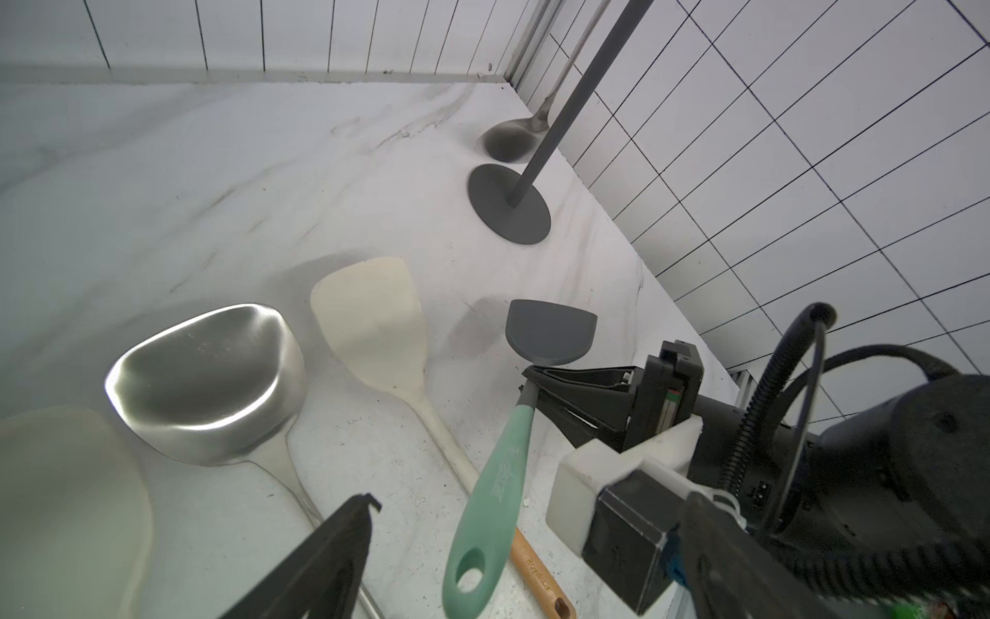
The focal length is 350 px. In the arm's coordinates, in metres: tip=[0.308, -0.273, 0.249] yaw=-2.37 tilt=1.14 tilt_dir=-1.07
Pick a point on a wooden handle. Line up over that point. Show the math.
Wooden handle: at (531, 562)
Going straight down, the gripper lands at: (456, 520)
Offset right in the picture ≈ 0.144 m
Offset up in the picture ≈ -0.011 m
Picture right, in the arm's axes = (cos(yaw), sin(yaw)) = (cos(-2.37), sin(-2.37)) = (-0.717, -0.697)
Picture up, in the arm's axes = (-sin(yaw), cos(yaw)) = (0.697, -0.717)
Move = offset right × picture right + offset up × picture up = 0.144 × (-0.717, -0.697) + (-0.011) × (0.697, -0.717) = (-0.111, -0.092) m
New position = tip + move = (0.308, -0.273) + (-0.111, -0.092) = (0.197, -0.365) m
Distance to move = √((-0.111)² + (-0.092)²) = 0.144 m
Lined up to begin with (within 0.02 m)? 0.144 ≥ 0.02, so no
